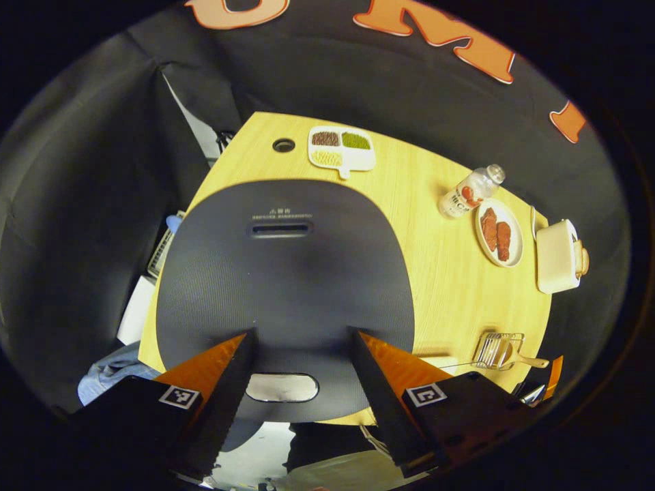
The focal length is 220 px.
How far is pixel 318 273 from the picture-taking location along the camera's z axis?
0.20 metres

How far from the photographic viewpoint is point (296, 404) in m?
0.14

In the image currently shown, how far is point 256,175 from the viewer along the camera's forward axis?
445 millimetres

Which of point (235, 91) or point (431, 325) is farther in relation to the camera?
point (235, 91)

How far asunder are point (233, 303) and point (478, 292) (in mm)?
474

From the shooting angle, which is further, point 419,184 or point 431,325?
point 419,184

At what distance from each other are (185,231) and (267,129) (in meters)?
0.45

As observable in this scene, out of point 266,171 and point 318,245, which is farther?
point 266,171

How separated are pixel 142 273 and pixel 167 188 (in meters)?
0.49

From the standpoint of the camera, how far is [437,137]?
1.589 ft

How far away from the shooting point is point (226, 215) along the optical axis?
0.22 meters

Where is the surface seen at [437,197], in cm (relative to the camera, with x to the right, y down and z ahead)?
(26.9, -12.9, 46.8)

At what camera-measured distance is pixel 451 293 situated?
1.234ft

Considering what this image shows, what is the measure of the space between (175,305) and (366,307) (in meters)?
0.18

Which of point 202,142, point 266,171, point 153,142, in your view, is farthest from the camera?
point 202,142

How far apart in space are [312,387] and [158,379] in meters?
0.12

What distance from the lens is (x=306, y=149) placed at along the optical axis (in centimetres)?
47.3

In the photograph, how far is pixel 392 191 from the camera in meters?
0.46

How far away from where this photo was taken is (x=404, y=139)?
54.3cm

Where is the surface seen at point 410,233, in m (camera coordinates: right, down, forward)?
(0.169, -0.027, 0.420)

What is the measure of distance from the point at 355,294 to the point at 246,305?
0.323 feet

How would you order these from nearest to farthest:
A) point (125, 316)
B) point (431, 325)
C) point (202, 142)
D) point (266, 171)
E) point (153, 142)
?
1. point (431, 325)
2. point (266, 171)
3. point (153, 142)
4. point (125, 316)
5. point (202, 142)

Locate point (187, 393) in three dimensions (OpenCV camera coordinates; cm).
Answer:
(-5.5, 7.1, 5.6)
